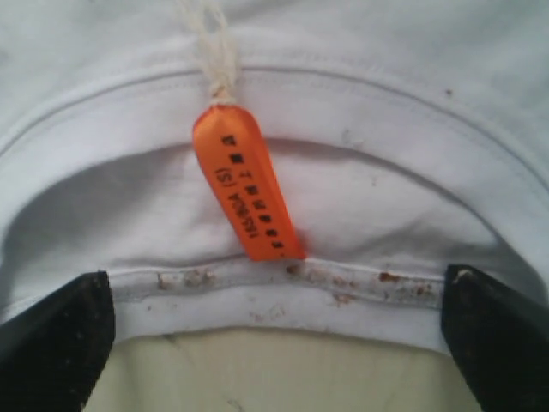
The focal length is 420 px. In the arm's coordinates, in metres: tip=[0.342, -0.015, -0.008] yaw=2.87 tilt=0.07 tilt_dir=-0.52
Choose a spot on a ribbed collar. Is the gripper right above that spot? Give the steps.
Ribbed collar: at (283, 300)
Going straight down, the gripper lands at: (280, 283)
Gap right in the picture ≈ 0.001 m
Gap up in the picture ≈ -0.006 m
Picture right, in the arm's axes = (cos(yaw), sin(yaw)) = (cos(2.87), sin(2.87)) = (-0.963, 0.268)
Picture up, in the arm's axes = (-sin(yaw), cos(yaw)) = (-0.268, -0.963)
Move = gap right · picture right + gap up · picture up = 0.001 · (-0.963, 0.268) + (-0.006) · (-0.268, -0.963) = (0.001, 0.006) m
Goal = tip + move = (0.342, -0.015) + (0.001, 0.006) = (0.343, -0.009) m
Length of the move = √(0.001² + 0.006²) = 0.006 m
Lined up (within 0.02 m)? 0.006 < 0.02, so yes
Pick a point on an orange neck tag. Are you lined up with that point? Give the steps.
Orange neck tag: at (247, 184)
Going straight down, the gripper lands at: (280, 283)
Gap right in the picture ≈ -0.008 m
Gap up in the picture ≈ 0.037 m
Picture right, in the arm's axes = (cos(yaw), sin(yaw)) = (cos(2.87), sin(2.87)) = (-0.963, 0.268)
Picture up, in the arm's axes = (-sin(yaw), cos(yaw)) = (-0.268, -0.963)
Move = gap right · picture right + gap up · picture up = -0.008 · (-0.963, 0.268) + 0.037 · (-0.268, -0.963) = (-0.002, -0.038) m
Goal = tip + move = (0.342, -0.015) + (-0.002, -0.038) = (0.340, -0.053) m
Length of the move = √((-0.002)² + (-0.038)²) = 0.038 m
Lined up (within 0.02 m)? 0.038 ≥ 0.02, so no
